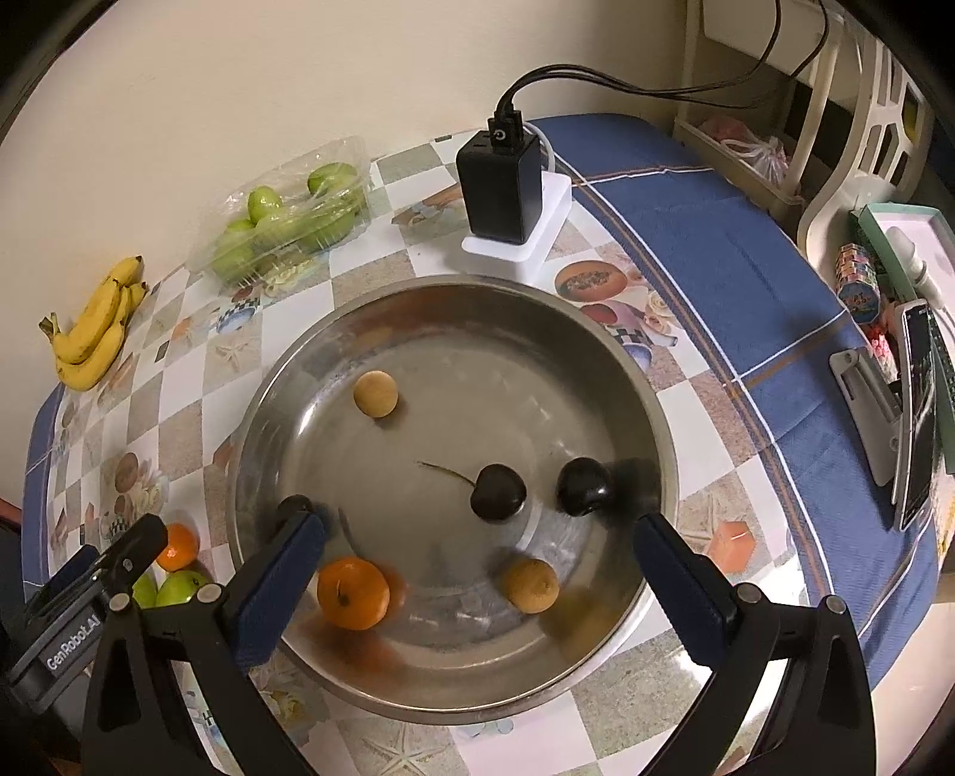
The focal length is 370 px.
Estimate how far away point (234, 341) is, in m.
0.257
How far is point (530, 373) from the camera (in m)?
0.206
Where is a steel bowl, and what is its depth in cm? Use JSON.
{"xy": [502, 373], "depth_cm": 21.0}
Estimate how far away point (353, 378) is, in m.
0.219
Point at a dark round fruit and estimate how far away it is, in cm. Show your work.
Pixel: (585, 483)
Edge pixels: (557, 497), (610, 473)
Span in pixels = √((610 - 557)² + (497 - 473)²) = 58 px
Actual span ≈ 2.7 cm
Distance from the camera = focal length · actual span / span in pixels = 370 · 2.7 / 58 = 17.2 cm
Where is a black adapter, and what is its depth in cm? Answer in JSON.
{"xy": [499, 165], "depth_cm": 16.2}
